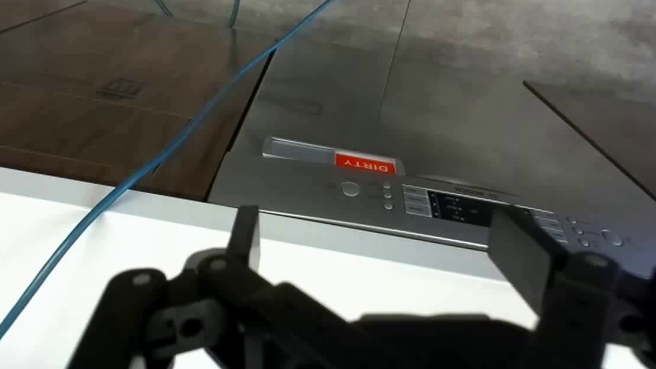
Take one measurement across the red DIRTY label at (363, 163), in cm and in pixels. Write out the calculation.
True span ≈ 7.8 cm
Opposite edges: (335, 159), (395, 168)
Apparent span = sqrt((395 - 335)^2 + (168 - 159)^2) = 61 px
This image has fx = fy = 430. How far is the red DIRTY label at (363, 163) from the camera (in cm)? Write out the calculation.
Distance from the camera = focal length * true span / apparent span = 430 * 7.8 / 61 = 55.0 cm
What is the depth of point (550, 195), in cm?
56.1
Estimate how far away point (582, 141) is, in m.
0.751
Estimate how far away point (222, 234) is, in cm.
39.6
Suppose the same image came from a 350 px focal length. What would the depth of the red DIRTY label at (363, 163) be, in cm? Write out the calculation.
Distance from the camera = focal length * true span / apparent span = 350 * 7.8 / 61 = 44.8 cm
